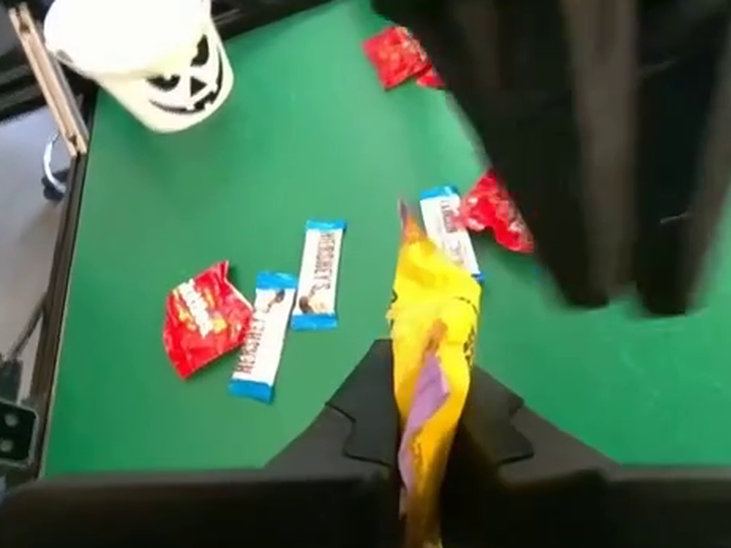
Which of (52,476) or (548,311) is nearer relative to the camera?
(548,311)

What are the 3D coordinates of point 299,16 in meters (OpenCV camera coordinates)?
(-0.074, -0.289, 0.572)

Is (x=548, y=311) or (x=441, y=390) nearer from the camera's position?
(x=441, y=390)

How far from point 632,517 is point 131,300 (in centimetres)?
44.6

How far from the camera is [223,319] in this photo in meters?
0.387

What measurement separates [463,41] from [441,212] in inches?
11.30

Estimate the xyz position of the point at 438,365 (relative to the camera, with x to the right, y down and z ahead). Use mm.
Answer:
(11, 14, 79)

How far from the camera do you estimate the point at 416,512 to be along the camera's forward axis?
0.239 ft

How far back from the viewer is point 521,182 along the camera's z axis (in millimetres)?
94

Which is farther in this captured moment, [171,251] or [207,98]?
[207,98]

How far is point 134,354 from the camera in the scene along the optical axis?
0.398 m

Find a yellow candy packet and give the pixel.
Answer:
(434,311)

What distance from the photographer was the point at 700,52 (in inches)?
3.66

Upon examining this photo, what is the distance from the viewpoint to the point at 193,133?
517mm

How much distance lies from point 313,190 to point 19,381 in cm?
27.5

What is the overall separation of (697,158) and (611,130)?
0.020 m

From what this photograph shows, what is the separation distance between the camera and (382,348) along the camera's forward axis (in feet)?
0.326

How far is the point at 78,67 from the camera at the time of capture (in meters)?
0.444
